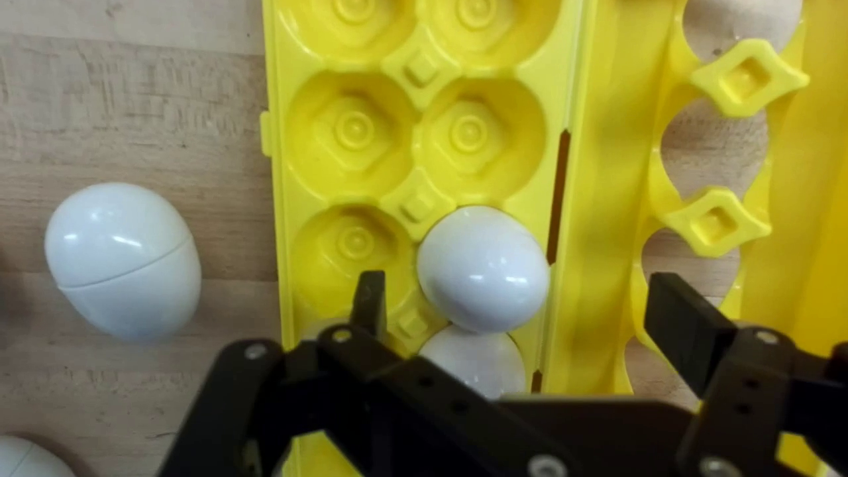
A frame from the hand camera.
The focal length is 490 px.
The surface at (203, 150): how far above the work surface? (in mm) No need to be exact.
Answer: 0 mm
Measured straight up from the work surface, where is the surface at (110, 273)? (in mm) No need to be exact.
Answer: 43 mm
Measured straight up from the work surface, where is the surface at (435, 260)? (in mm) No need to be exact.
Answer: 40 mm
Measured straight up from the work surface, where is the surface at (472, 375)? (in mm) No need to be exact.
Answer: 51 mm
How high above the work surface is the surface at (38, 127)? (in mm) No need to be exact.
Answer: 0 mm
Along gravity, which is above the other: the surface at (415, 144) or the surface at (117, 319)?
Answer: The surface at (117, 319)
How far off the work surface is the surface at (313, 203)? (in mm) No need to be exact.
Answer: 29 mm
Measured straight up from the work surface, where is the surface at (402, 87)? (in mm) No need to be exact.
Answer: 29 mm
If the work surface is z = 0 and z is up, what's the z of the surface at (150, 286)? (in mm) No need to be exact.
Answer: 39 mm
